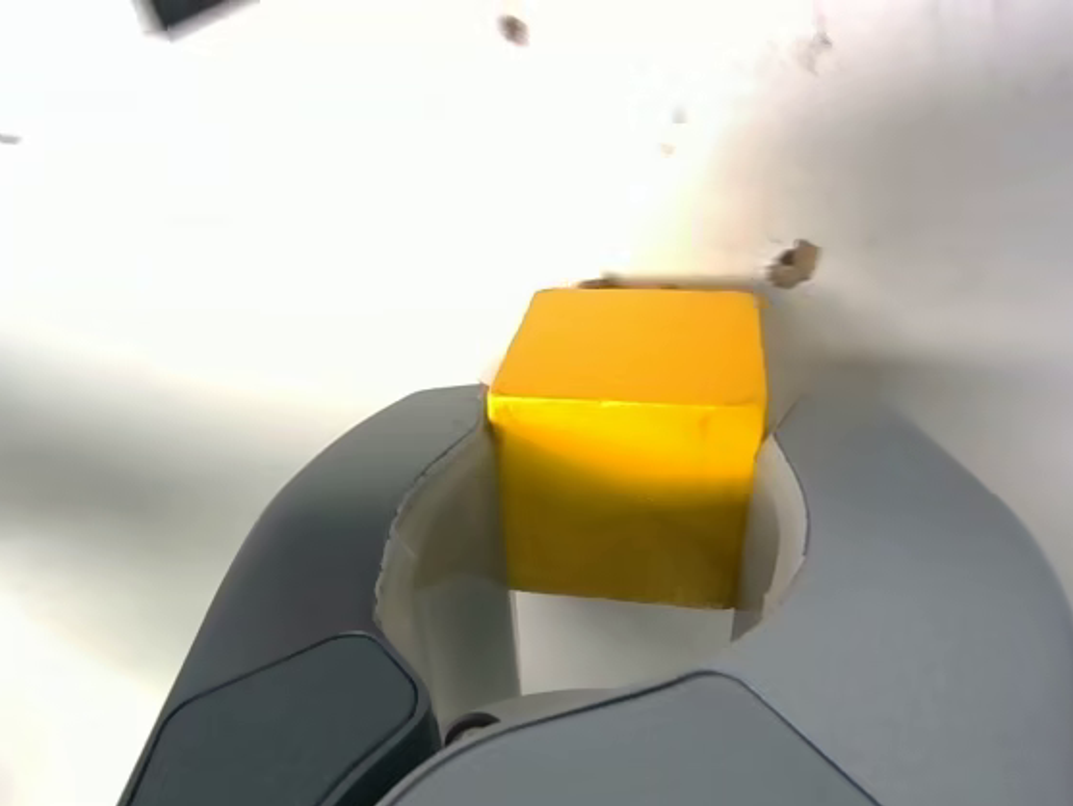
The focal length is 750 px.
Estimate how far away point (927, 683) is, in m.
0.061
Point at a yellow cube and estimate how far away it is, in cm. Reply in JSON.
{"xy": [628, 438], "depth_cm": 10.3}
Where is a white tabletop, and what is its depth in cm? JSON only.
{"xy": [278, 195], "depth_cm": 16.9}
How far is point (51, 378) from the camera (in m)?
0.218
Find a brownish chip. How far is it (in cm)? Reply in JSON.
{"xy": [798, 261], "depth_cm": 14.9}
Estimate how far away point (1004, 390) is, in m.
0.153
